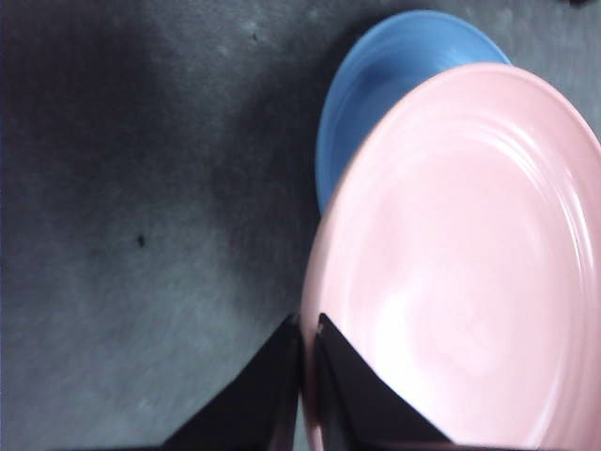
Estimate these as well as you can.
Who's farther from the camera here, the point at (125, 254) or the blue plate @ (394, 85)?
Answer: the blue plate @ (394, 85)
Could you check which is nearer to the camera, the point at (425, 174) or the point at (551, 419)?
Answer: the point at (425, 174)
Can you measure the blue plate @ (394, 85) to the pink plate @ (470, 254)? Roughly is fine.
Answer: 14 centimeters
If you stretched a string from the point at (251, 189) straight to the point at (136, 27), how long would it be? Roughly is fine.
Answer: 9 centimeters
